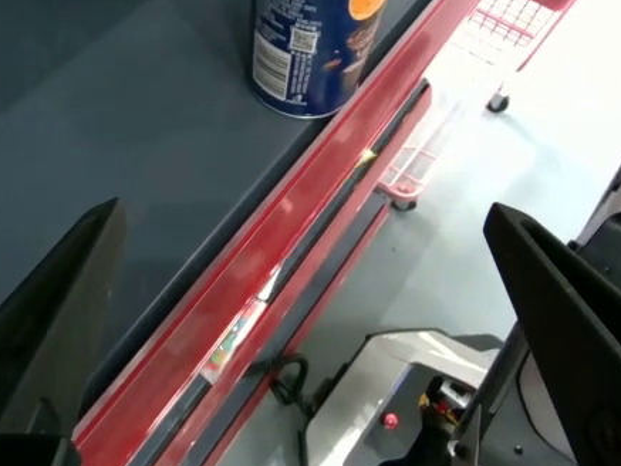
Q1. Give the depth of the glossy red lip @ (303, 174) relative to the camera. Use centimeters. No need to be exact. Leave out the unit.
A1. 25

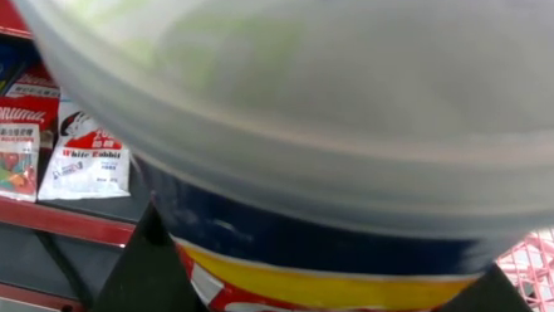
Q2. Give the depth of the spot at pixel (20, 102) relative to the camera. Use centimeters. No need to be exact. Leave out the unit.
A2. 66

